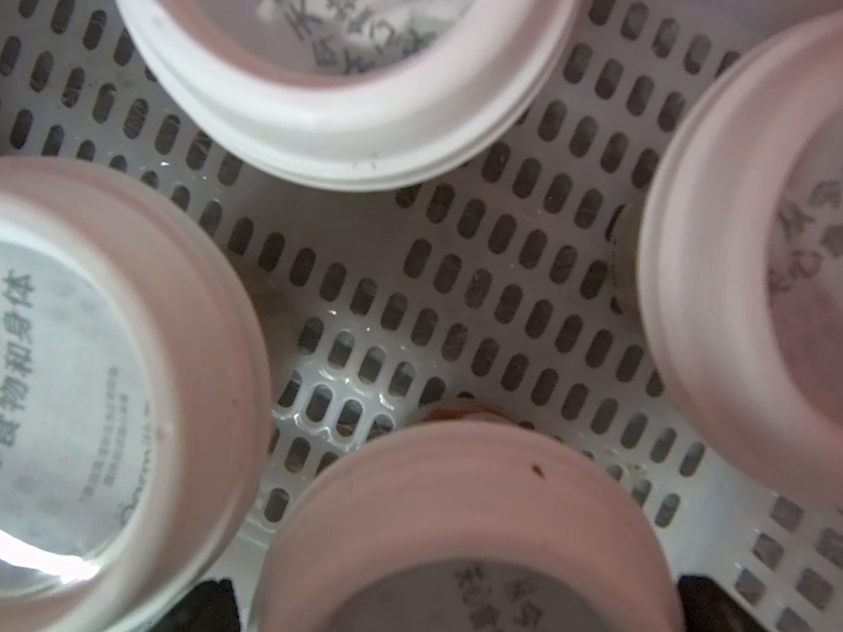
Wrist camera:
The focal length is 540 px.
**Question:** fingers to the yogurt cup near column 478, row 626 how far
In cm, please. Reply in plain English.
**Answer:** approx 1.6 cm

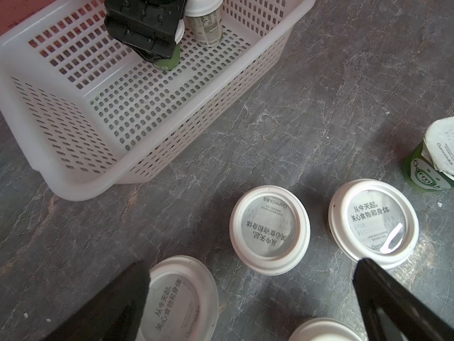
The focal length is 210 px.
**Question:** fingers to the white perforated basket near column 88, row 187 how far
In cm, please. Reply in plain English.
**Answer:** approx 16.5 cm

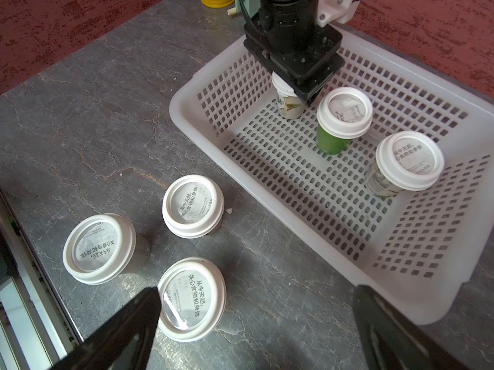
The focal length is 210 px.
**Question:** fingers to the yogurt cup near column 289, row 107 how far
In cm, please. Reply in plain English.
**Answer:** approx 29.8 cm

